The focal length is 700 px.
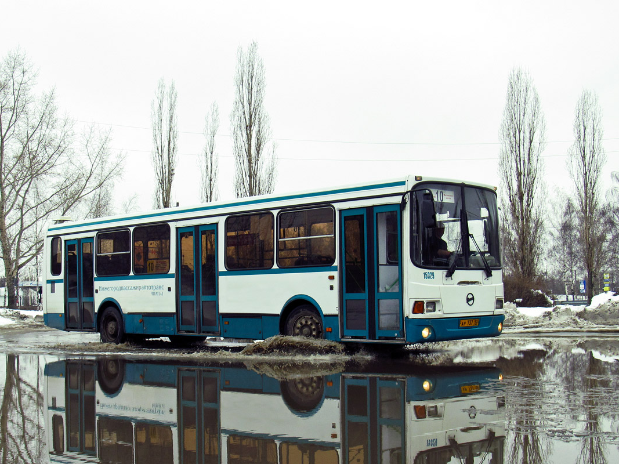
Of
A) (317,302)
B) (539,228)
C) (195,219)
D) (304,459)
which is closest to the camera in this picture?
(304,459)

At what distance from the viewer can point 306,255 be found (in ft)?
43.7

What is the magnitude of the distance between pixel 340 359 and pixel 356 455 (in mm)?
6862

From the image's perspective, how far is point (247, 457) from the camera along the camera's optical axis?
18.7 feet

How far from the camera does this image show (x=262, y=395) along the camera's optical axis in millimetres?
8835

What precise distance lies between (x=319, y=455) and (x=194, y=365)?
7175 millimetres

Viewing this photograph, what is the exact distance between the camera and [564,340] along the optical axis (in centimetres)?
1529

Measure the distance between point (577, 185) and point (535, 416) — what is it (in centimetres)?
3414

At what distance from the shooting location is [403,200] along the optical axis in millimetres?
11871

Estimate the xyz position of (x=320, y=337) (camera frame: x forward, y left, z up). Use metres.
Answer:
(13.03, -0.20, -1.97)

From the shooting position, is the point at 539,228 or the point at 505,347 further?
the point at 539,228

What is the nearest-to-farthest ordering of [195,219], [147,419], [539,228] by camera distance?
[147,419] → [195,219] → [539,228]

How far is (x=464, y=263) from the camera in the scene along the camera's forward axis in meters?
12.2

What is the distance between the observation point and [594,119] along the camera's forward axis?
38161 mm

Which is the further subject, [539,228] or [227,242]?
[539,228]

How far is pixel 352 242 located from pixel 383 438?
21.5ft

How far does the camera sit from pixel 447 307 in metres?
11.8

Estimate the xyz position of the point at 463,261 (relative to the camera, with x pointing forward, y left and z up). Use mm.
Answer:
(12225, -2671, -519)

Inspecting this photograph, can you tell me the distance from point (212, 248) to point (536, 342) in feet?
23.9

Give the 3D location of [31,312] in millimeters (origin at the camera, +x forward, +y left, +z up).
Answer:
(33258, 13299, -3865)

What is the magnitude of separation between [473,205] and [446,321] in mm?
2241

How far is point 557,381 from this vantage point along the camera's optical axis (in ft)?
29.5
